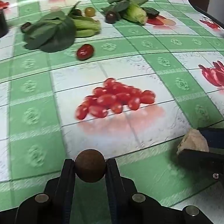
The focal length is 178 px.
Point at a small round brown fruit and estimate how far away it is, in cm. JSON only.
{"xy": [91, 166], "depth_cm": 11.0}
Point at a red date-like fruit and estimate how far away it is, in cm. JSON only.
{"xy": [85, 51], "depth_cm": 23.3}
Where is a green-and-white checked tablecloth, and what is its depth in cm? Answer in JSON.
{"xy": [156, 67], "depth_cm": 23.2}
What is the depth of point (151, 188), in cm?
13.9
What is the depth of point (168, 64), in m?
0.238
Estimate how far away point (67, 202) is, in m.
0.084
